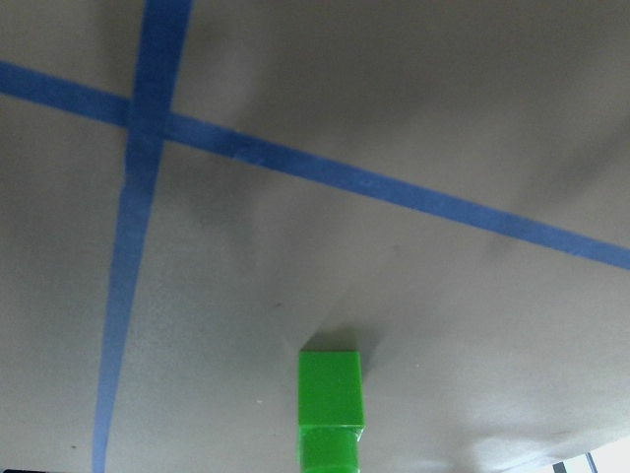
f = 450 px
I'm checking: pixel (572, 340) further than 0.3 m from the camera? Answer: no
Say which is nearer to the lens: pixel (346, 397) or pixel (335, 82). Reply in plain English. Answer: In the depth comparison of pixel (346, 397) and pixel (335, 82), the closer one is pixel (335, 82).
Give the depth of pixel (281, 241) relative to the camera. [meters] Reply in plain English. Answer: The distance between the lens and pixel (281, 241) is 0.170 m.
